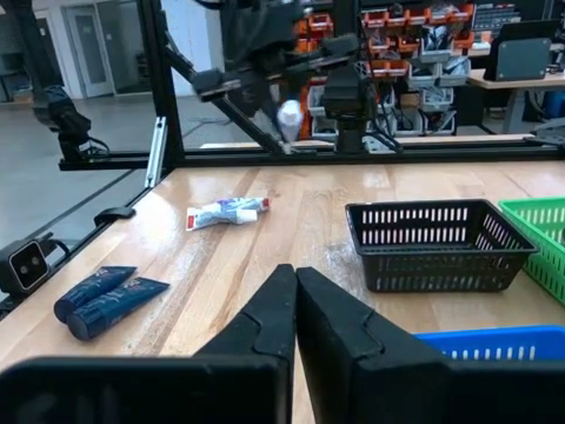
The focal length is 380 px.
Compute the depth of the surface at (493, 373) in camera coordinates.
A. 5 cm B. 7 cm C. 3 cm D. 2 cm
C.
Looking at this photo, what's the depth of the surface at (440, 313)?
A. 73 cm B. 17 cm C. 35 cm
C.
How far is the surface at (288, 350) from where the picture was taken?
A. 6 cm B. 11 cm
A.
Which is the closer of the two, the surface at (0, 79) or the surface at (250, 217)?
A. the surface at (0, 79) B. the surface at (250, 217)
B.
